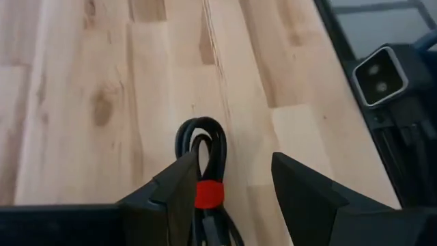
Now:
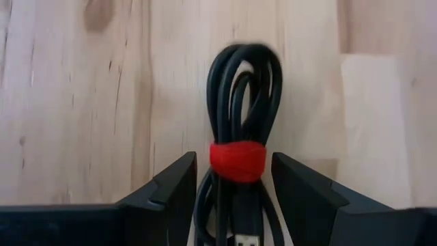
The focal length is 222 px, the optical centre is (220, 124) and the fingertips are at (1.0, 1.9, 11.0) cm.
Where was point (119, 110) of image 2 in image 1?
[121, 173]
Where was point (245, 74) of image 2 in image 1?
[199, 136]
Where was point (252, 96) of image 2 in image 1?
[208, 150]
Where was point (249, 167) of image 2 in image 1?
[211, 197]
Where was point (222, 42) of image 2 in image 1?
[186, 116]
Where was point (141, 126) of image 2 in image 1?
[136, 181]
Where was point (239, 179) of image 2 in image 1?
[204, 206]
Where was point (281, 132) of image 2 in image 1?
[236, 170]
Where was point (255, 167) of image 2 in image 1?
[215, 197]
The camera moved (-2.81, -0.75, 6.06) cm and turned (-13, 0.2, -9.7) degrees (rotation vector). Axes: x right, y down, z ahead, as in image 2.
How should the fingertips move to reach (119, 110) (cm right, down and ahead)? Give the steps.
Match in image 1: (121, 173)
Lens distortion: small
With the camera's turn undone = (121, 173) rotated by (13, -0.2, 9.7) degrees = (119, 105)
Disparity in y = 105 - 110 = -5 px, too small to triangulate
Depth ~ 12.6 cm
Right of the camera = (x - centre x) * depth / focal length = (119 - 220) * 12.6 / 222 = -5.7 cm
Down from the camera = (y - centre y) * depth / focal length = (110 - 124) * 12.6 / 222 = -0.8 cm
From the fingertips = (right, down, depth) - fingertips = (-5.7, -0.8, 12.6) - (1.0, 1.9, 11.0) = (-6.7, -2.7, 1.6) cm
Would the fingertips close on that exact spot? no
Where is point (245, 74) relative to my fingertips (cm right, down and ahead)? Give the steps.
Match in image 1: (199, 136)
Lens distortion: small
With the camera's turn undone = (199, 136) rotated by (13, -0.2, 9.7) degrees = (200, 82)
Disparity in x = 200 - 245 = -45 px
Pixels from centre = 200 - 220 = -20 px
Depth = (focal length * move right - pixels from centre * move ahead) / disparity = (222 * (-2.81) - (-20) * 6.06) / (-45) = (-623.82 - (-121.2)) / (-45) = -502.62 / (-45) = 11.2 cm
Right of the camera = (x - centre x) * depth / focal length = (245 - 220) * 11.2 / 222 = 1.3 cm
Down from the camera = (y - centre y) * depth / focal length = (74 - 124) * 11.2 / 222 = -2.5 cm
From the fingertips = (right, down, depth) - fingertips = (1.3, -2.5, 11.2) - (1.0, 1.9, 11.0) = (0.3, -4.4, 0.2) cm
Would the fingertips close on that exact spot? no
